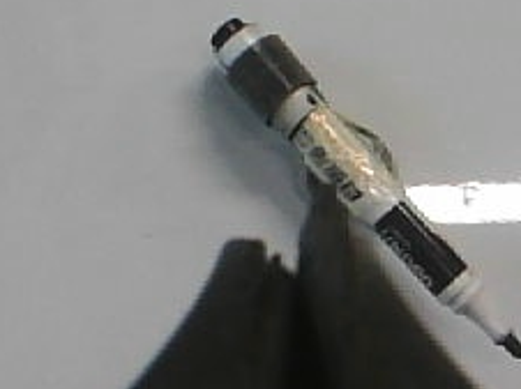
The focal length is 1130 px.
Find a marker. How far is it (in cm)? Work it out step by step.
Position in the image: (282, 90)
Edge pixels: (350, 212), (392, 172)
Apparent size = √((392 - 350)² + (212 - 172)²) = 58 px
True size ≈ 1.9 cm
Depth = focal length · true size / apparent size = 1130 · 1.9 / 58 = 37.0 cm
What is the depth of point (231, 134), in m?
0.375
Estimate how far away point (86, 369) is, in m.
0.359
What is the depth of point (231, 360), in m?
0.094
